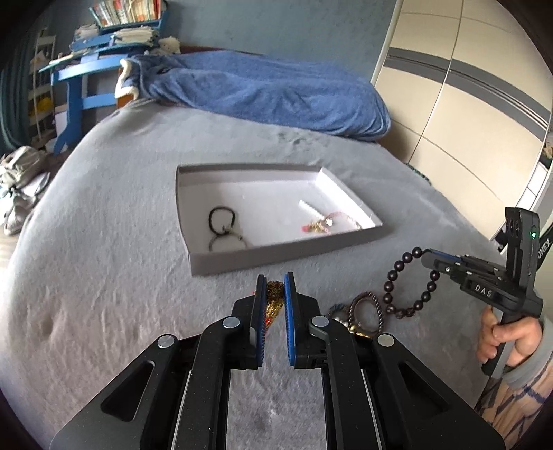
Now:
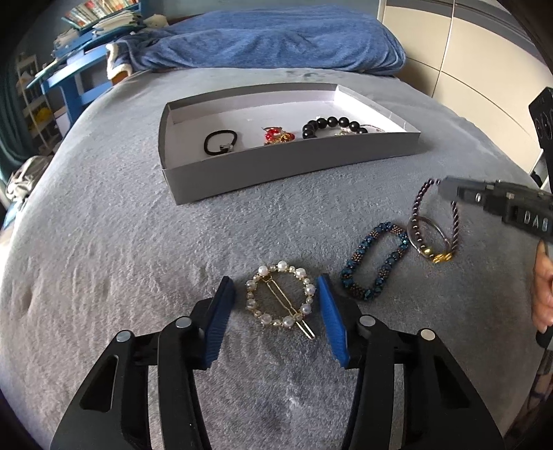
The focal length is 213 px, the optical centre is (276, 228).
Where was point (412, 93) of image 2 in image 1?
[389, 163]
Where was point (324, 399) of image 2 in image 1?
[291, 412]
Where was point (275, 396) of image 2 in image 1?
[262, 409]
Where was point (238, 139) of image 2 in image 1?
[235, 219]
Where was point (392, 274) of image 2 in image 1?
hidden
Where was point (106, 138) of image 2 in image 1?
[115, 178]
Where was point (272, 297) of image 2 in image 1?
hidden
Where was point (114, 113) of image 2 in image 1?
[120, 147]
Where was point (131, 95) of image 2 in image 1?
[135, 128]
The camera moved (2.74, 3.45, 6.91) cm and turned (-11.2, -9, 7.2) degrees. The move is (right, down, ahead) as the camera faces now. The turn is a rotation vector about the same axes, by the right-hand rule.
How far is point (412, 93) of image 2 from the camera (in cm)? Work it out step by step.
Same point in image 1: (389, 163)
Lens distortion: too large to triangulate
Depth ≈ 59.9 cm
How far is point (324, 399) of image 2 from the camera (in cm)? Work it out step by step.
Same point in image 1: (291, 412)
Lens distortion: too large to triangulate
Depth ≈ 7.9 cm
